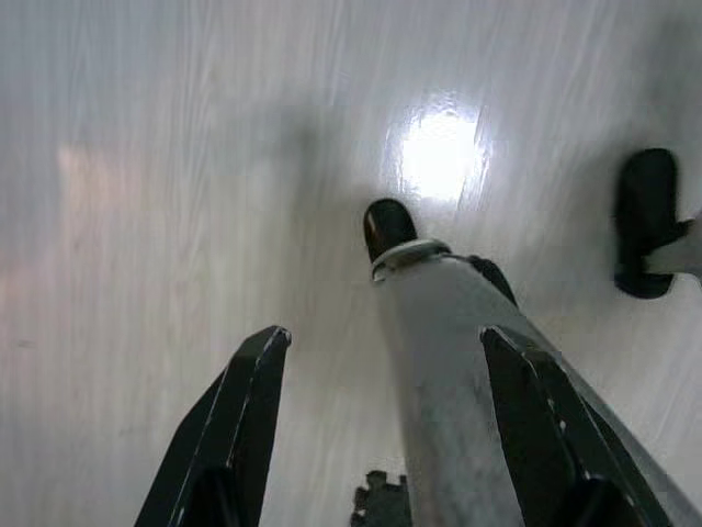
> What's the straight distance from the surface at [199, 312] over to the floor located at [165, 164]? Answer in millimeters.
204 millimeters.
> For the log: distance between the surface at [302, 261] and the surface at [644, 281]? Answer in millimeters.
437 millimeters.
> Where along the depth axis is the floor located at [165, 164], counting from the camera? Answer in millimeters.
565 millimeters.
> Estimate the camera's range to the surface at [347, 322]. Answer in millimeters.
599 millimeters.
